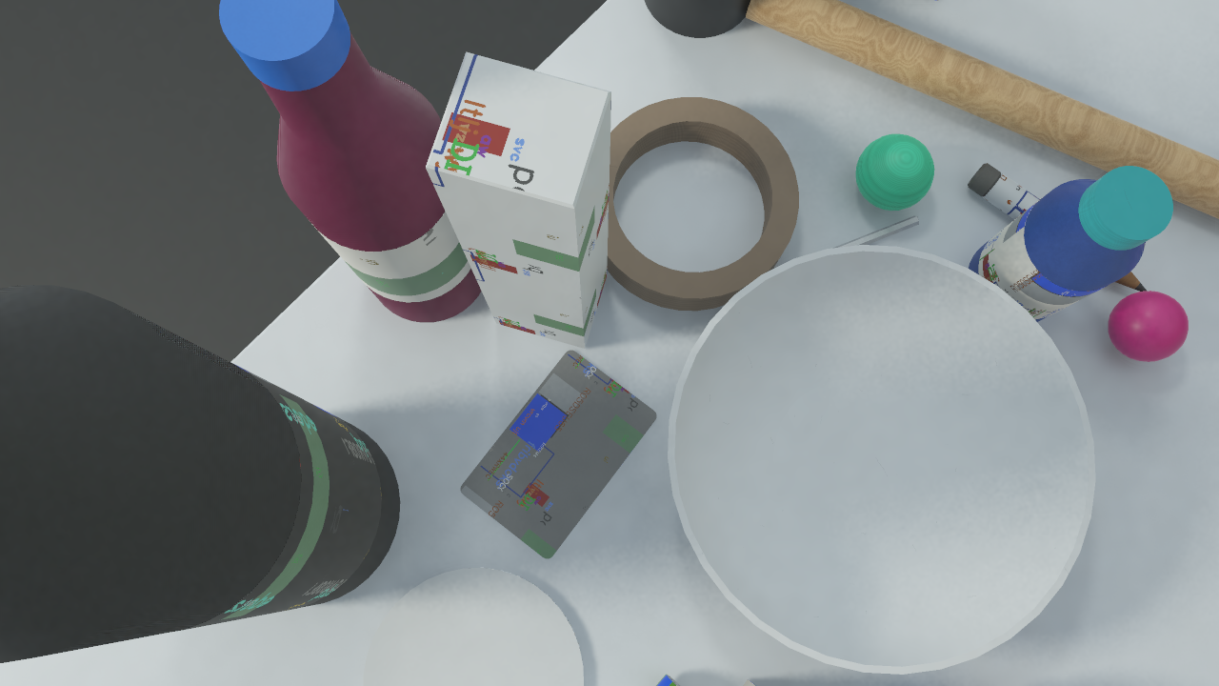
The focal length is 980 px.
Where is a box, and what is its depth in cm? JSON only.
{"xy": [529, 192], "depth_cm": 27.9}
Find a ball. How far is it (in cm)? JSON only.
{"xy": [894, 171], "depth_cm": 45.6}
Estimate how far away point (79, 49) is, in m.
1.169
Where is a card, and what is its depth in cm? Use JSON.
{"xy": [558, 453], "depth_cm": 46.1}
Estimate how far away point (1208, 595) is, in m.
0.451
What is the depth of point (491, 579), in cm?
44.6
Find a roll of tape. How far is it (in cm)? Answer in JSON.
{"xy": [734, 141], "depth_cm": 47.9}
